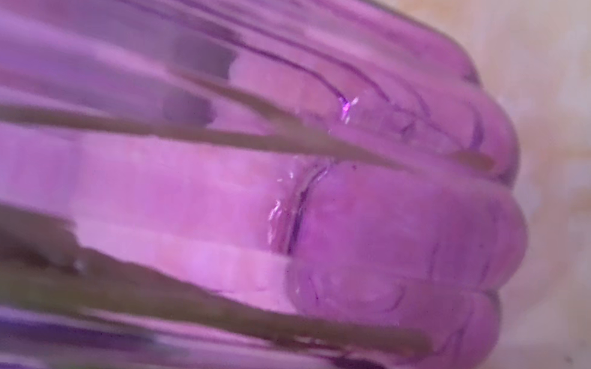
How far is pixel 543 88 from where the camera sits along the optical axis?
0.100 m

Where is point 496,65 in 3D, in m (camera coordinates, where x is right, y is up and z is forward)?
(0.051, 0.028, 0.110)

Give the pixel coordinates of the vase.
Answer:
(202, 200)

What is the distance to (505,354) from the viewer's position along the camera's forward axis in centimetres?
9.3

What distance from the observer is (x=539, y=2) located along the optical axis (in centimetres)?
10.5

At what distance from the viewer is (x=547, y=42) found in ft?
0.333

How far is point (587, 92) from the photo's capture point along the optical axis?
0.304ft

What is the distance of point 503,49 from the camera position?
109 millimetres

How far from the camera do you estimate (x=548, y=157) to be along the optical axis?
0.096 meters

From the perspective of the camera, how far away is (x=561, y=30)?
0.327 feet
